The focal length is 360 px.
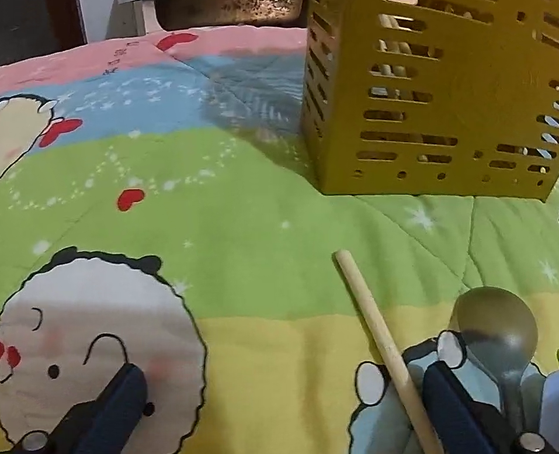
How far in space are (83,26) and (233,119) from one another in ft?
4.51

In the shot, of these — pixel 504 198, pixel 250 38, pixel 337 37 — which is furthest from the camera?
pixel 250 38

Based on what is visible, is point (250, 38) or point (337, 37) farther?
point (250, 38)

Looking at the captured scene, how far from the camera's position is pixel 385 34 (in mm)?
119

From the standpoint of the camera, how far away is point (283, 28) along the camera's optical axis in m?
0.33

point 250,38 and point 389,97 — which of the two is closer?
point 389,97

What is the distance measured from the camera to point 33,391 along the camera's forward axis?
9.8cm

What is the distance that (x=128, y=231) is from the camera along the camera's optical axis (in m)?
0.15

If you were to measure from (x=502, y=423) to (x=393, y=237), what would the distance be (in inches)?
3.74

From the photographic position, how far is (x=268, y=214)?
0.522 feet

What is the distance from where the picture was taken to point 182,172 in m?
0.18

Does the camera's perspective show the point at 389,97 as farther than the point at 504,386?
Yes

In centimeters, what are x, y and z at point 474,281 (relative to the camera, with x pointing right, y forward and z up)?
(8.3, 13.6, -2.1)

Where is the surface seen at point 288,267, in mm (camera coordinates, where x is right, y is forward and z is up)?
(3, 140, -16)

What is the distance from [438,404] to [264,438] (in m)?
0.05

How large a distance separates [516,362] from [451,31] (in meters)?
0.13

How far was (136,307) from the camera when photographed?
0.12 m

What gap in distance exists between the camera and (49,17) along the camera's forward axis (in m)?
1.01

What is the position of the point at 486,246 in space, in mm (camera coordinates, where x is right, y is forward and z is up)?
(97, 150, -7)

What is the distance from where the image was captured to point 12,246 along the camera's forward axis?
14.1cm

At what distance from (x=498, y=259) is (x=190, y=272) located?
0.14m

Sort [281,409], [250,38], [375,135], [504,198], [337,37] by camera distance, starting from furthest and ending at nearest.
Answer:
[250,38] > [504,198] > [375,135] > [337,37] > [281,409]

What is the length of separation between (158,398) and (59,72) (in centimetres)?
32.6
